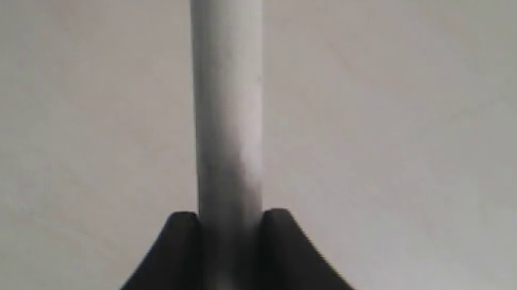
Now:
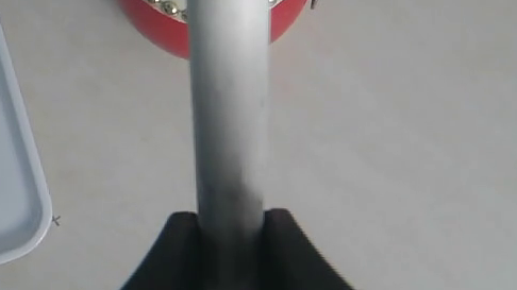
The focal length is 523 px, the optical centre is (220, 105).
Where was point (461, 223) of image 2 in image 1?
[460, 156]
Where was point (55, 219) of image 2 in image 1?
out of view
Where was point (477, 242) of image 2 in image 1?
[476, 183]
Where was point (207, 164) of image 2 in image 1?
moved
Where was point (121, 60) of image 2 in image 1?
out of view
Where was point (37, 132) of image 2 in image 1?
out of view
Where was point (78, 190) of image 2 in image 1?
out of view
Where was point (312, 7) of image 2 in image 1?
out of view
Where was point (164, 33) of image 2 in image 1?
out of view
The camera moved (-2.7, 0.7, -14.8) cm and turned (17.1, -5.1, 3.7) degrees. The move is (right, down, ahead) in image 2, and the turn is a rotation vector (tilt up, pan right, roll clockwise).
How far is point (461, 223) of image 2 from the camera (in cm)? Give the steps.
In image 1: (460, 156)
Lens distortion: small
Corrected for the turn = (460, 156) rotated by (-17.1, 5.1, -3.7) degrees = (549, 310)
Shift in x = 549 - 461 = 88 px
Pixels from centre = 549 - 220 = 329 px
Depth = (focal length × move right - pixels from centre × move ahead) / shift = (523 × (-2.7) - 329 × (-14.8)) / 88 = (-1412.1 - (-4869.2)) / 88 = 3457.1 / 88 = 39.3 cm
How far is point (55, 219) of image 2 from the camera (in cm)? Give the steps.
In image 1: out of view, so can't triangulate
Depth ≈ 37.3 cm
